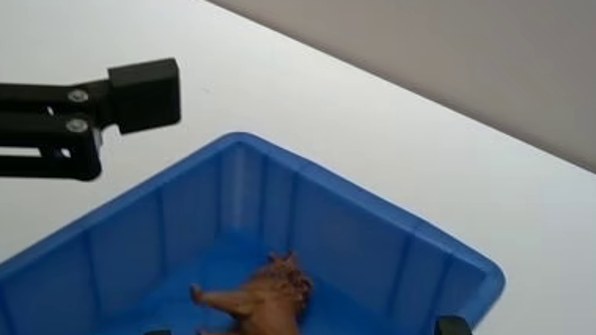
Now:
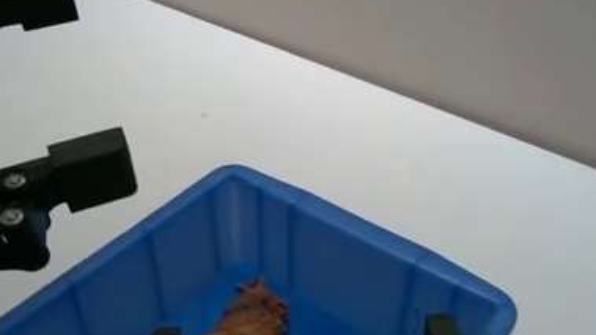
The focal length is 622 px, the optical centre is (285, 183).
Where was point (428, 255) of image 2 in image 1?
[424, 226]
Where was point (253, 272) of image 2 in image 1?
[252, 238]
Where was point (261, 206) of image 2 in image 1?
[266, 173]
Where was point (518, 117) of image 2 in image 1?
[508, 113]
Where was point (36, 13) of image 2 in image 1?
out of view
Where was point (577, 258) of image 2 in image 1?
[558, 246]
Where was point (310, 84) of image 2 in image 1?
[311, 68]
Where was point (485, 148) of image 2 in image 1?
[476, 140]
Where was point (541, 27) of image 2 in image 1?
[538, 28]
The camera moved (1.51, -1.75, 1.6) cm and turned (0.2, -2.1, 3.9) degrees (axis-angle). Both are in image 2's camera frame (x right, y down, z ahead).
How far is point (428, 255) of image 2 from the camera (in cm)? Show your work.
In image 1: (424, 226)
Lens distortion: small
With the camera's turn undone = (424, 226) rotated by (-0.2, 2.1, -3.9) degrees = (451, 218)
Shift in y = 218 - 255 = -37 px
Pixels from centre = 218 - 183 = 35 px
Depth = (focal length * move down - pixels from centre * move ahead) / shift = (622 * (-1.75) - 35 * 1.6) / (-37) = (-1088.5 - 56) / (-37) = -1144.5 / (-37) = 30.9 cm
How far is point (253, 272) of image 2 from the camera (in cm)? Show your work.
In image 1: (252, 238)
Lens distortion: small
With the camera's turn undone = (252, 238) rotated by (-0.2, 2.1, -3.9) degrees = (279, 241)
Shift in y = 241 - 272 = -31 px
Pixels from centre = 241 - 183 = 58 px
Depth = (focal length * move down - pixels from centre * move ahead) / shift = (622 * (-1.75) - 58 * 1.6) / (-31) = (-1088.5 - 92.8) / (-31) = -1181.3 / (-31) = 38.1 cm
